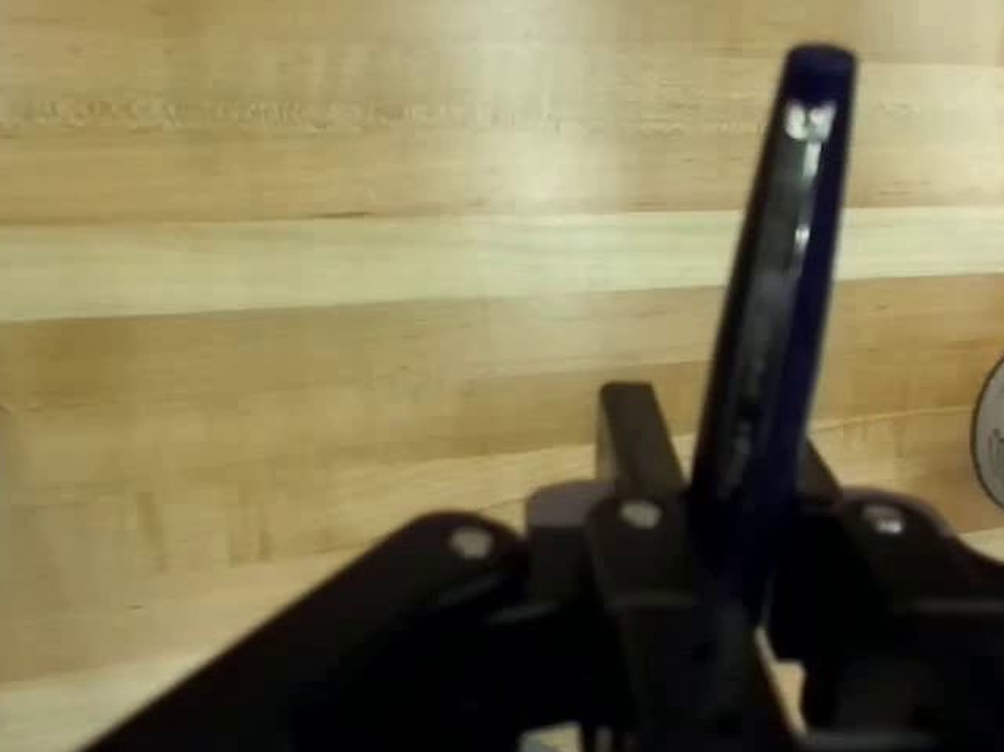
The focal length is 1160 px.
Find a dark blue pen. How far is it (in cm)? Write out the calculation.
Position in the image: (776, 262)
Edges: (722, 315), (823, 333)
Apparent size = √((823 - 722)² + (333 - 315)²) = 103 px
Real size ≈ 1.1 cm
Depth = focal length × real size / apparent size = 1160 × 1.1 / 103 = 12.4 cm
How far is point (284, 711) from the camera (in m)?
0.093
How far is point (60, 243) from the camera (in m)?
0.324
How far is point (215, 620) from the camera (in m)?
0.355
